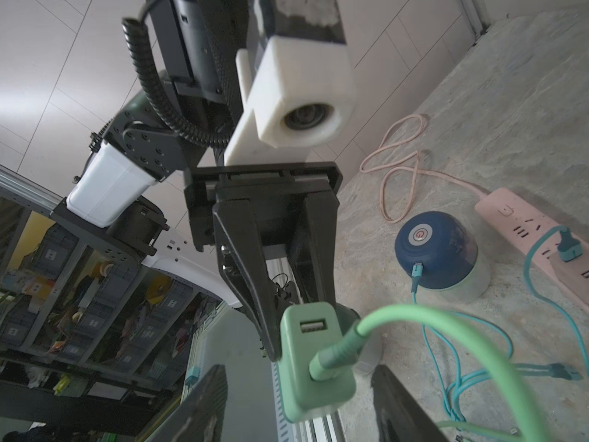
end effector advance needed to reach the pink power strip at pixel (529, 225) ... 21.6 centimeters
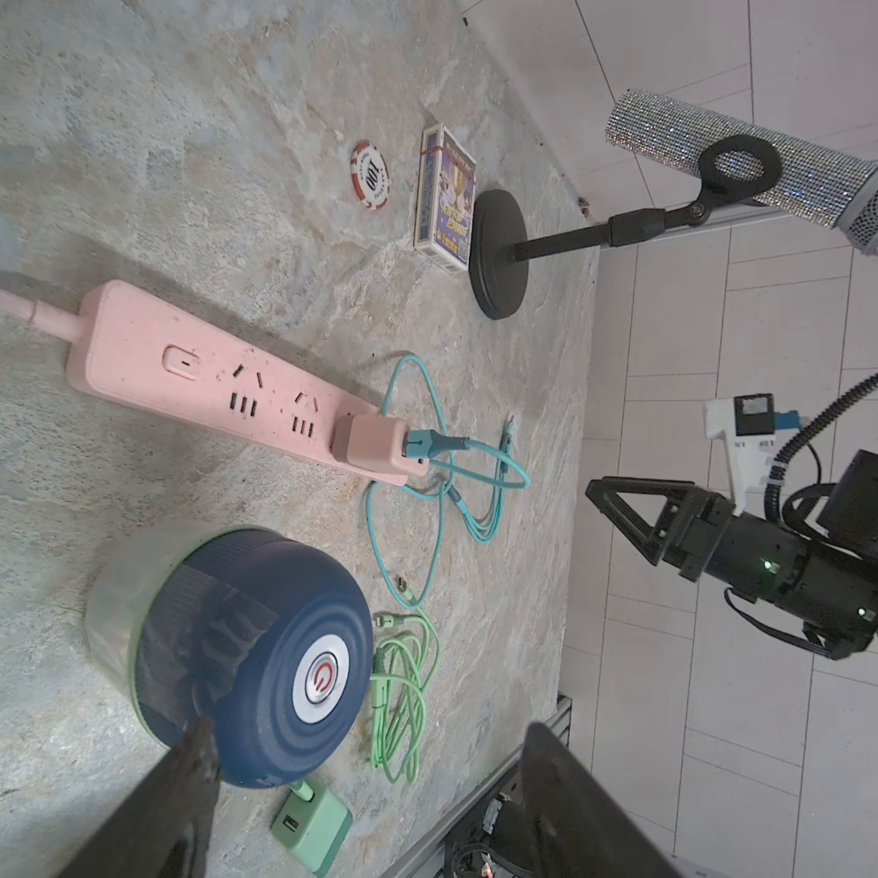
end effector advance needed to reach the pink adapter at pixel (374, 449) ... 18.0 centimeters
